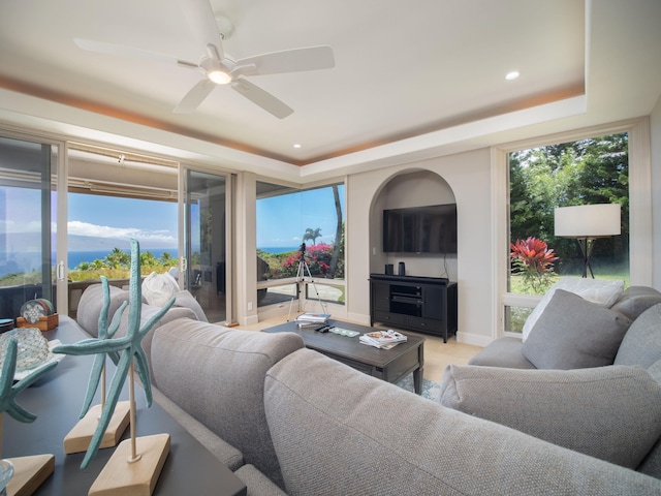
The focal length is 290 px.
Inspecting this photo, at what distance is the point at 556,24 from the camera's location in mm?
2008

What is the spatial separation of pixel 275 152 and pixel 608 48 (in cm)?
406

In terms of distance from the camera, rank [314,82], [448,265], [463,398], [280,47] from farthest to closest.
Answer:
[448,265]
[314,82]
[280,47]
[463,398]

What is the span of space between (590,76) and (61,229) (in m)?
5.08

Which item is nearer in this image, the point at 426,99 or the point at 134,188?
the point at 426,99

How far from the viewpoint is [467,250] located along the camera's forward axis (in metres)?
3.92

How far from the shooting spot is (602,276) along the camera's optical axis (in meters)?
3.11

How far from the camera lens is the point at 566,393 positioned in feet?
2.21

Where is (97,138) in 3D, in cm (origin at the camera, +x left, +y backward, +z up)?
(259, -323, 121)

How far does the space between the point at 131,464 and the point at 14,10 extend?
2.88 meters

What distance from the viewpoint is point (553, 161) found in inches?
134

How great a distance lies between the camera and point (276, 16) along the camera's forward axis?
1950 millimetres

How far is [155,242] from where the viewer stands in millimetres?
5605

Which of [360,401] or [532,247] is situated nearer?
[360,401]

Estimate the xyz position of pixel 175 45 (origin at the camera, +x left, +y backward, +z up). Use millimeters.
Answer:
(1191, -2223, 1547)

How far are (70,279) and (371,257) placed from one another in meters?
4.99

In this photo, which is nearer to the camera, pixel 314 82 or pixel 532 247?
pixel 314 82

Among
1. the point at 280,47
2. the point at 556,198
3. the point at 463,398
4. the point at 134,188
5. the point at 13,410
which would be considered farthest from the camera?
the point at 134,188

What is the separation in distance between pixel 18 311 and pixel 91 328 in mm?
1810

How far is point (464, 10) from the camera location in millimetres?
1900

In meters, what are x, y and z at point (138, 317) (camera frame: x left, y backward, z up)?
(0.39, -0.60, -0.14)

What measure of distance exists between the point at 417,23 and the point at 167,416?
2.57 m

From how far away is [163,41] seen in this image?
2182 mm
